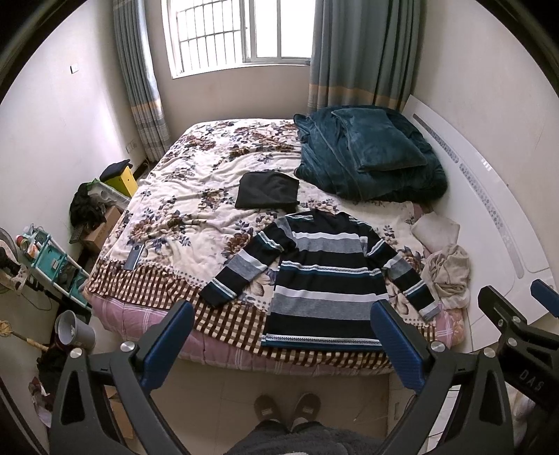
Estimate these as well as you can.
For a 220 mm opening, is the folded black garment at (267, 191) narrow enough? no
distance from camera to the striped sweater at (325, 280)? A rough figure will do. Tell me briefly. 727 mm or so.
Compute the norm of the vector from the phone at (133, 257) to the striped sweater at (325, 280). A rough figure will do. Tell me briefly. About 810 mm.
